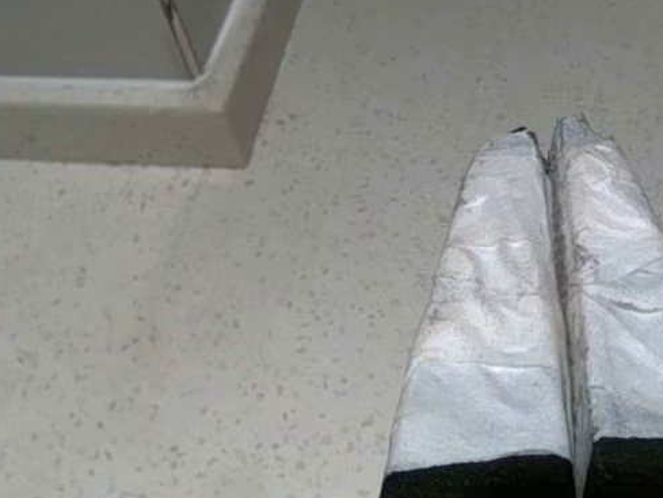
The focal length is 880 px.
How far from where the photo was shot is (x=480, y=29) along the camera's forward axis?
460mm

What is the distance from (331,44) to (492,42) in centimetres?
8.5

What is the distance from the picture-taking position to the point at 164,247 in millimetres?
407

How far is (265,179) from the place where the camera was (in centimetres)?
42.1

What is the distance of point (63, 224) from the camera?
1.396 feet

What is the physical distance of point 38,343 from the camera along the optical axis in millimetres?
389

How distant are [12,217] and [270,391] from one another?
0.161 m

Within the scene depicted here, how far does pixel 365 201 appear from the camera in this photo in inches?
15.89

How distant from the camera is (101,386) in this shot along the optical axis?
37.1 cm

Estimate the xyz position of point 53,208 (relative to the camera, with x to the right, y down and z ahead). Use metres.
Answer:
(-0.127, -0.019, 0.432)

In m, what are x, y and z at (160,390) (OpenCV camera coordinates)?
(-0.066, 0.055, 0.365)

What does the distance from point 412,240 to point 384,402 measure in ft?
0.253

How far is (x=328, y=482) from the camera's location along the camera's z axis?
0.330 m

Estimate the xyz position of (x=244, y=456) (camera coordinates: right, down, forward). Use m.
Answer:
(-0.031, 0.077, 0.342)

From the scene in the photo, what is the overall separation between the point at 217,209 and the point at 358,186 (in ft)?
0.212

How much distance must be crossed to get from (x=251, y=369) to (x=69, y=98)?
0.153 meters

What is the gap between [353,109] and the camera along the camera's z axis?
0.439 metres

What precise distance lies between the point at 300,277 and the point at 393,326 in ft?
0.159
